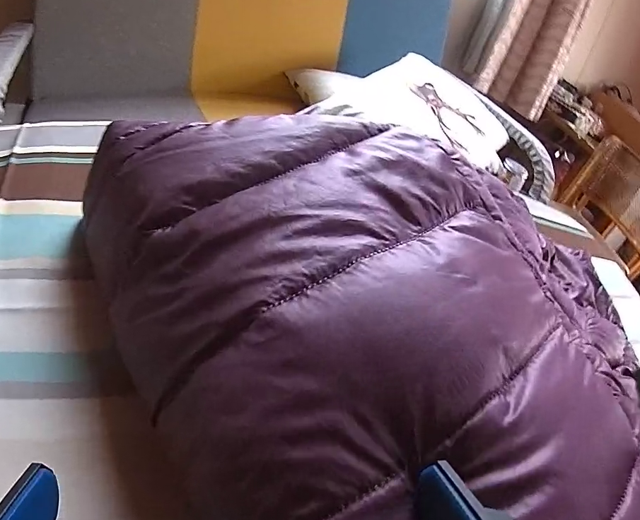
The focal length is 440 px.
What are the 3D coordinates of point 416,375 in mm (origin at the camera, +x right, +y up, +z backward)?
(30, -34, -129)

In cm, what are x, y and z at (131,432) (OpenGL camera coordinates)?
(-7.7, -7.1, -15.8)

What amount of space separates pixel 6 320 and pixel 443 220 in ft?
0.695

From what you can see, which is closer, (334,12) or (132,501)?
(132,501)

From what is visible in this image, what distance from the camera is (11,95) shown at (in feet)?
2.522

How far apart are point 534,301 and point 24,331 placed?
232 millimetres

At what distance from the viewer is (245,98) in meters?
1.003

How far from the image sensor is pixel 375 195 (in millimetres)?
187

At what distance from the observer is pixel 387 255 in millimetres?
163

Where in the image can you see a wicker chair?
(624, 200)

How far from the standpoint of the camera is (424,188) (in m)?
0.199

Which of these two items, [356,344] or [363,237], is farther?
[363,237]

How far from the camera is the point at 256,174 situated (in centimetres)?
18.7

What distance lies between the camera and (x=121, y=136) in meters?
0.210

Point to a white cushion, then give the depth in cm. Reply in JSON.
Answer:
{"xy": [412, 94], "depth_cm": 82.8}

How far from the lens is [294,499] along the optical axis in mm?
105

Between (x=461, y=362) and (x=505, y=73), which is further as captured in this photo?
(x=505, y=73)

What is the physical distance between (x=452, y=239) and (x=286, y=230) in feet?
0.230

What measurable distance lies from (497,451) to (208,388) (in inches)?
3.73
